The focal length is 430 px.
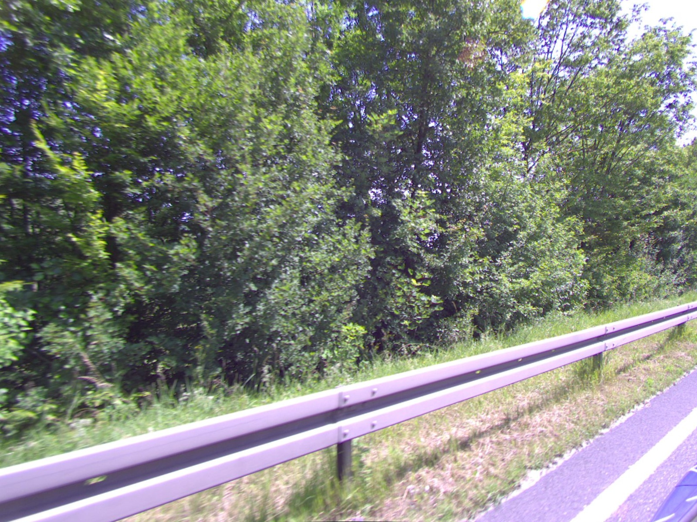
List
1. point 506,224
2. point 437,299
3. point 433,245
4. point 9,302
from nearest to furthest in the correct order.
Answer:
point 9,302 < point 437,299 < point 433,245 < point 506,224

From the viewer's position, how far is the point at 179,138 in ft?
15.7

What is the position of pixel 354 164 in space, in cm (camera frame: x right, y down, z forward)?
(13, -179, 830)

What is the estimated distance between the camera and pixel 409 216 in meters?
7.00

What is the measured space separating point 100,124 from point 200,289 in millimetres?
2155

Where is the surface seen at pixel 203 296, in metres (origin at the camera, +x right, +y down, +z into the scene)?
(-1.71, 0.40, 5.13)

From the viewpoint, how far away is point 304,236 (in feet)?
21.8

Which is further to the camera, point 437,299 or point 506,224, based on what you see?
point 506,224

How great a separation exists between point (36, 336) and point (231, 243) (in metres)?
2.12

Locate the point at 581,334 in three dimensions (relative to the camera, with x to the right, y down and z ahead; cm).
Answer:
(429, 130, 789)

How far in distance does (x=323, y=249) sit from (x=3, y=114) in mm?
4326

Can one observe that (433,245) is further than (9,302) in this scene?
Yes

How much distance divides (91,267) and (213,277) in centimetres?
132

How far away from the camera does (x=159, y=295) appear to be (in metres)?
4.85

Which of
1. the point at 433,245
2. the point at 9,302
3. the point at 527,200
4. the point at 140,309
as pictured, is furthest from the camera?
the point at 527,200

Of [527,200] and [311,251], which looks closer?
[311,251]

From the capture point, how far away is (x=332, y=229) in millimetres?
6745

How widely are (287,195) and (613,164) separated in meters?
15.2

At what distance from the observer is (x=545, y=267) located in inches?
336

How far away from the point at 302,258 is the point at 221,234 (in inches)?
51.0

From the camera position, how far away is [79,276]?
4889 millimetres

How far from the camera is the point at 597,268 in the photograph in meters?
13.9

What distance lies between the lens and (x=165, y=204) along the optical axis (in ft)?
16.0
